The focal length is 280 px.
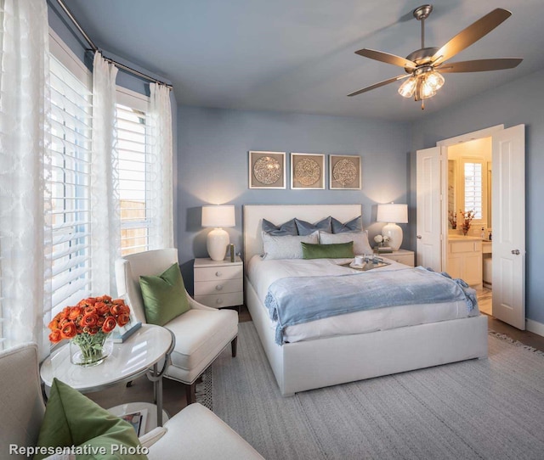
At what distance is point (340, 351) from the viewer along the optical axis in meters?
2.05

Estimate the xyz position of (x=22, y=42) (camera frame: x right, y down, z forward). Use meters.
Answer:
(-1.15, -0.87, 1.28)

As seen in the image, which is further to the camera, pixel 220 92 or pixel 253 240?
pixel 253 240

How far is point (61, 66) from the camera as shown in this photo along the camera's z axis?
182 cm

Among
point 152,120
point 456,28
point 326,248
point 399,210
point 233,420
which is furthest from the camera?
point 399,210

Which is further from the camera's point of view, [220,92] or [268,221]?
[268,221]

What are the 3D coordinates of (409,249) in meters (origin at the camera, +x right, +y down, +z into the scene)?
(2.31, 0.34, 4.67)

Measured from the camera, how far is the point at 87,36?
205 cm

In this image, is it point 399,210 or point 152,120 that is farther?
point 399,210

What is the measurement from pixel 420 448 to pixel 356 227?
290 centimetres

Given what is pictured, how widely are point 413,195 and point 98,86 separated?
443cm

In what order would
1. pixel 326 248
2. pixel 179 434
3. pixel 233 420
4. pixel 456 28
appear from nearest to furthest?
pixel 179 434
pixel 233 420
pixel 456 28
pixel 326 248

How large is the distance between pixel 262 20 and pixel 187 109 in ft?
6.64

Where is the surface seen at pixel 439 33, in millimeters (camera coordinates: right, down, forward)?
(1367, -1611, 2271)

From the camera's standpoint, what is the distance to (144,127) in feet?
9.42

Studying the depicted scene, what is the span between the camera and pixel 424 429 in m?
1.70

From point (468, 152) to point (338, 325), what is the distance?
4.81 metres

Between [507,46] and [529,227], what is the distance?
1850 millimetres

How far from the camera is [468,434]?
64.8 inches

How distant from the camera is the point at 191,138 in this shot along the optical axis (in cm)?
384

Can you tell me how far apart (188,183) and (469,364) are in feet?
12.1

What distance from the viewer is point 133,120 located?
2.81 metres

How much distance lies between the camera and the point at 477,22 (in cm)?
152
